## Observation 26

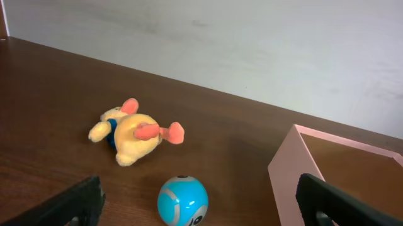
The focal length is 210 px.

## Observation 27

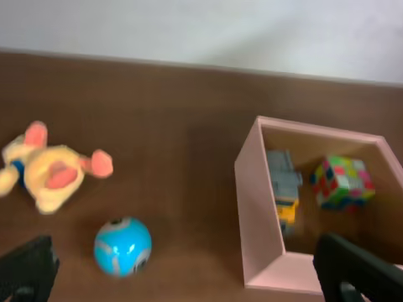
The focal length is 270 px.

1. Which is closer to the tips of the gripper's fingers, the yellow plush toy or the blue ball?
blue ball
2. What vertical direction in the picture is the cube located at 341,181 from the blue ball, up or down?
up
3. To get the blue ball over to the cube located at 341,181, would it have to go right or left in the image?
right
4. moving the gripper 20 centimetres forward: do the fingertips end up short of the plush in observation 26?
No.
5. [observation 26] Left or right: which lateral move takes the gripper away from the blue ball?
right
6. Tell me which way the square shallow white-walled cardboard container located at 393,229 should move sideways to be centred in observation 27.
left
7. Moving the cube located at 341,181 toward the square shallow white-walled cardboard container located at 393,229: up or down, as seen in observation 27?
down
